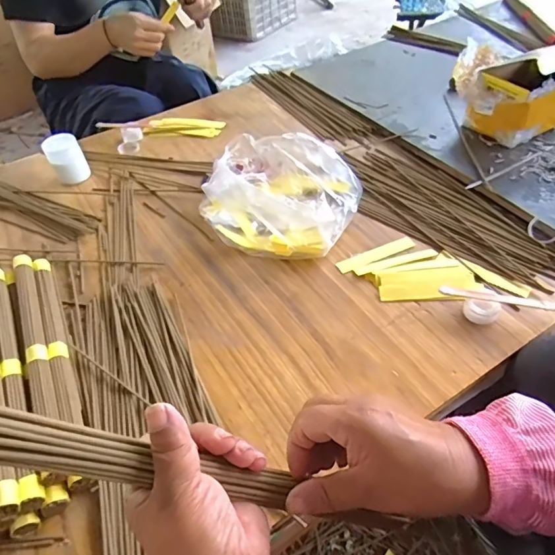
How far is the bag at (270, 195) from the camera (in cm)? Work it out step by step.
Edges: (202, 191), (362, 191)
Physical size ≈ 22.8 cm
Size in the image = 362 - 202 = 160 px
Focal length ≈ 440 px
Distance from the camera = focal length * physical size / size in the image = 440 * 22.8 / 160 = 62.7 cm
